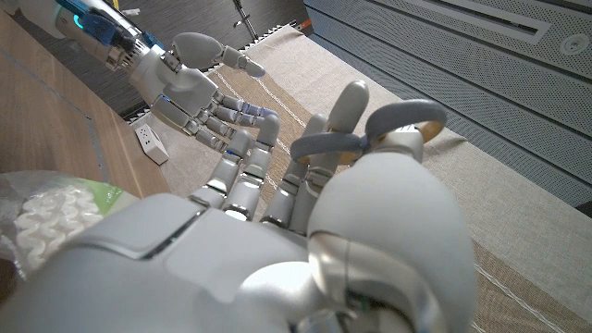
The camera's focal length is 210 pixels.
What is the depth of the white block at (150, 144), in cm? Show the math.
True size ≈ 15.6 cm
Opposite edges: (140, 127), (162, 163)
Size in the image = √((162 - 140)² + (163 - 127)²) = 42 px
Depth = focal length · true size / size in the image = 210 · 15.6 / 42 = 78.0 cm
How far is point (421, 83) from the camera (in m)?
1.430
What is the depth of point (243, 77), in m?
0.906
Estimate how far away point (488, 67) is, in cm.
108.3
